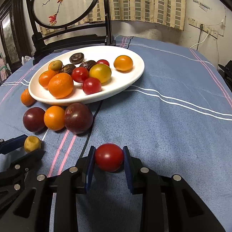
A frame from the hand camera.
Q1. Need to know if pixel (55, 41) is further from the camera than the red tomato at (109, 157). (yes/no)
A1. yes

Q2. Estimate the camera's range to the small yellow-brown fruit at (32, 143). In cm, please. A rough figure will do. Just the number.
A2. 11

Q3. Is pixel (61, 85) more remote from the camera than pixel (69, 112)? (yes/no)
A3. yes

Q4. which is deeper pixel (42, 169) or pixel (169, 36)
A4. pixel (169, 36)

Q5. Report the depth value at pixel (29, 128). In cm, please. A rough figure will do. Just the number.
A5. 12

